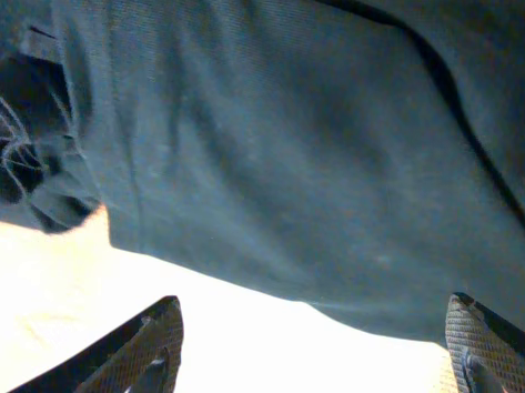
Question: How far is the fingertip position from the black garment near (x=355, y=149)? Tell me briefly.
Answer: The black garment near (x=355, y=149) lies roughly 8.2 centimetres from the fingertips.

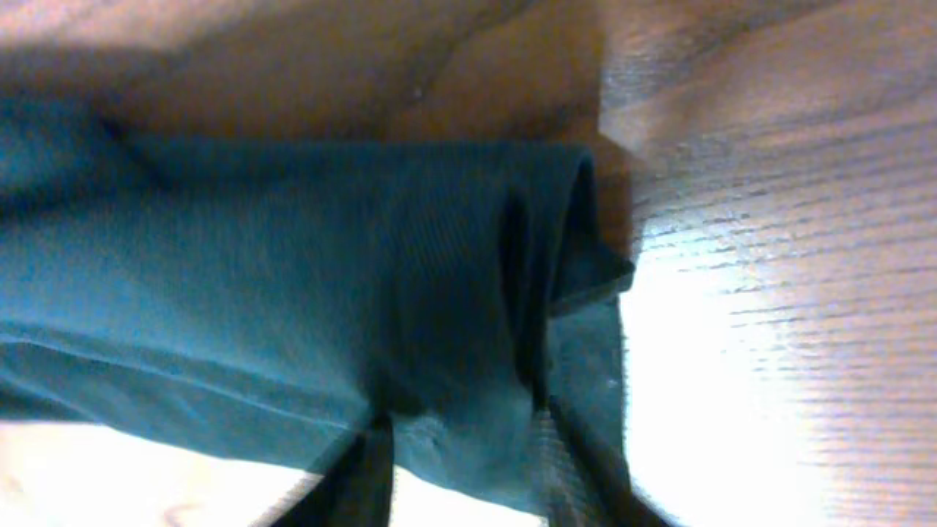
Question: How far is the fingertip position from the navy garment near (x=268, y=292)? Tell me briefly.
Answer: The navy garment near (x=268, y=292) lies roughly 5.0 centimetres from the fingertips.

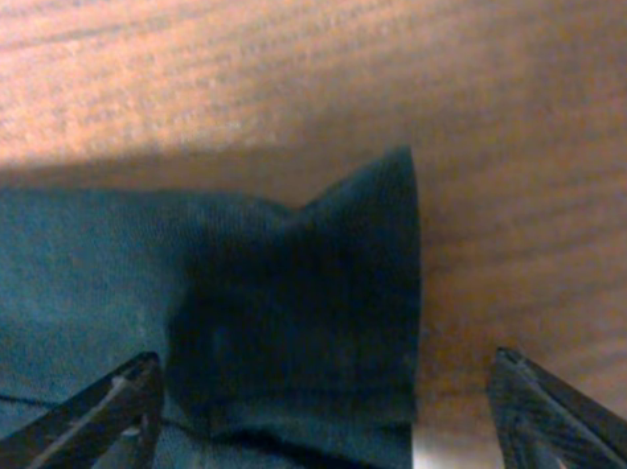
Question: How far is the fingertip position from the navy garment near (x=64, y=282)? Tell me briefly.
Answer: The navy garment near (x=64, y=282) lies roughly 7.3 centimetres from the fingertips.

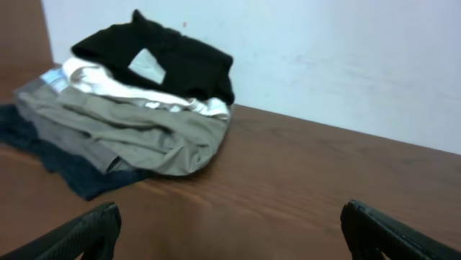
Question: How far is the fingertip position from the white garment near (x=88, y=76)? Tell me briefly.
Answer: The white garment near (x=88, y=76) lies roughly 32.2 centimetres from the fingertips.

